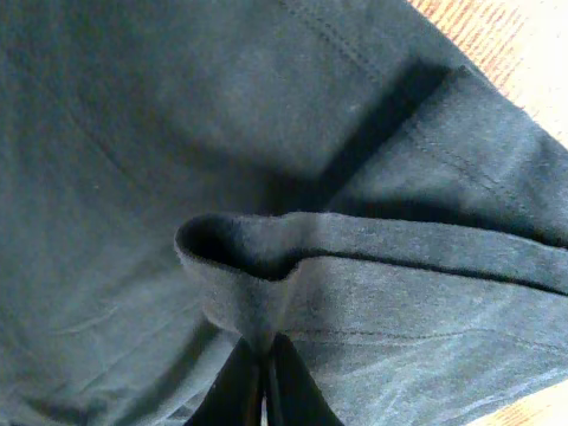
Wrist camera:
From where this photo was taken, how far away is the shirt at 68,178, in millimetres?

Approximately 202 mm.

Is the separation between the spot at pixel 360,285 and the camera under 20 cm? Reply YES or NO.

YES

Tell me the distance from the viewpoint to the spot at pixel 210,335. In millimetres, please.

Approximately 223 mm.

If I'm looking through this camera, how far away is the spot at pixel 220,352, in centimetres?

The depth is 22.4 cm.

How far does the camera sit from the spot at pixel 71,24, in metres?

0.159 m, roughly.

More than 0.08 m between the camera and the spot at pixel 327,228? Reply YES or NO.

YES

